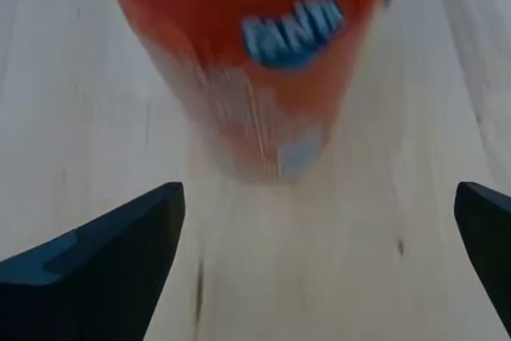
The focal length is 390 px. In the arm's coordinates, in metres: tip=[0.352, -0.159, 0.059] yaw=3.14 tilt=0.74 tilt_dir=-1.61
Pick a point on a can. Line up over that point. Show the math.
Can: pixel (252, 32)
Going straight down, the gripper lands at: (299, 232)
Error right in the image ≈ -0.017 m
Error up in the image ≈ 0.023 m
Image right, in the arm's axes = (cos(yaw), sin(yaw)) = (cos(3.14), sin(3.14)) = (-1.000, 0.002)
Image up, in the arm's axes = (-sin(yaw), cos(yaw)) = (-0.002, -1.000)
Move = error right · image right + error up · image up = -0.017 · (-1.000, 0.002) + 0.023 · (-0.002, -1.000) = (0.017, -0.023) m
Goal = tip + move = (0.352, -0.159) + (0.017, -0.023) = (0.369, -0.182) m
Length of the move = √(0.017² + (-0.023)²) = 0.029 m
Already lined up (within 0.02 m)? 0.029 ≥ 0.02, so no
